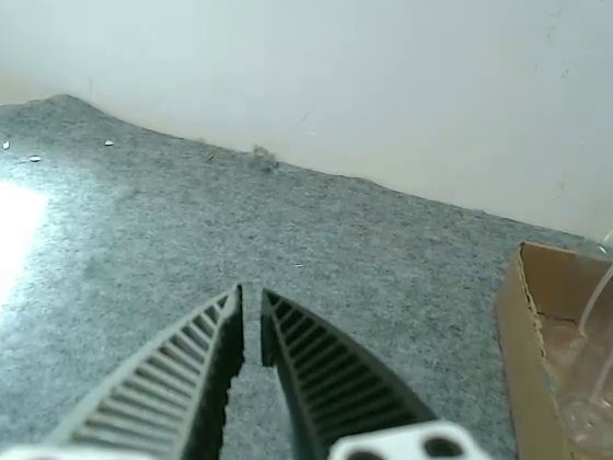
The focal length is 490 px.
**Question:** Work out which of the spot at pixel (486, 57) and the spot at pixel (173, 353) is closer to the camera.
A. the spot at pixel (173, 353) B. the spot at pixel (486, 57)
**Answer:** A. the spot at pixel (173, 353)

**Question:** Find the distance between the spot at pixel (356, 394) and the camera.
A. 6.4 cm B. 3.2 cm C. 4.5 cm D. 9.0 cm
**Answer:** D. 9.0 cm

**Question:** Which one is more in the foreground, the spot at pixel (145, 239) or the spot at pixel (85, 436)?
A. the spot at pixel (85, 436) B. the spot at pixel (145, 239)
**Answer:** A. the spot at pixel (85, 436)

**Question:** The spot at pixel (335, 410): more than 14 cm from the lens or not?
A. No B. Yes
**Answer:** A. No

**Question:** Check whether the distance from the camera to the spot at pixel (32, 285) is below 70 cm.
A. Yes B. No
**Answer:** A. Yes

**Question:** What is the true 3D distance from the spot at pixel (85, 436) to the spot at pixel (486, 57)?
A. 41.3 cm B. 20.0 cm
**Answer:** A. 41.3 cm

